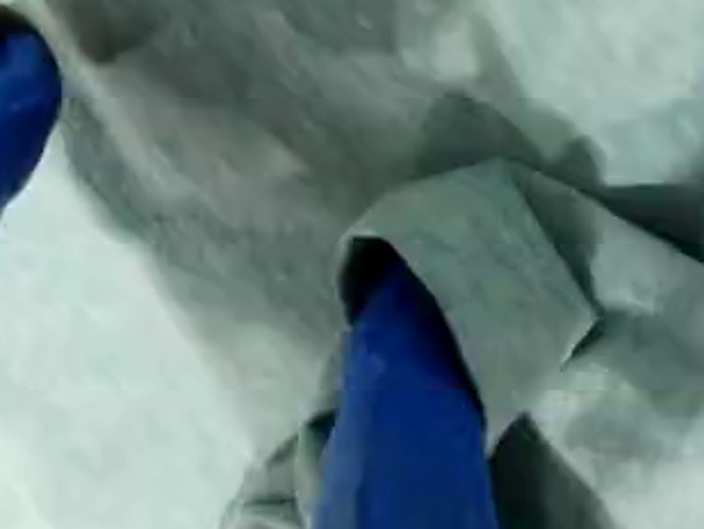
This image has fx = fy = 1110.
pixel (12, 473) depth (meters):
0.251
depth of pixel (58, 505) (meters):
0.252
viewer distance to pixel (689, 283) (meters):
0.142
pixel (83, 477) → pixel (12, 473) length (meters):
0.018
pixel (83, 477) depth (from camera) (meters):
0.245
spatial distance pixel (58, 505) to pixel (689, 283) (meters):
0.164
